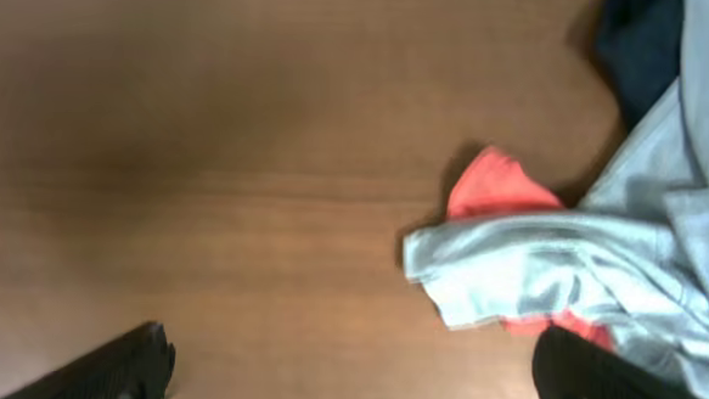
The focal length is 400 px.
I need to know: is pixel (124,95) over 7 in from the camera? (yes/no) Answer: yes
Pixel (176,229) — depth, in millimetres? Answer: 312 mm
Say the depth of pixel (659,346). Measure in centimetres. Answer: 25.8 cm
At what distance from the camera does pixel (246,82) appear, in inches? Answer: 13.3 in
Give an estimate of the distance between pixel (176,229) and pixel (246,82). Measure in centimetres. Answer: 13.6 cm
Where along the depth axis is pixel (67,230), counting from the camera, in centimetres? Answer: 31.6 cm
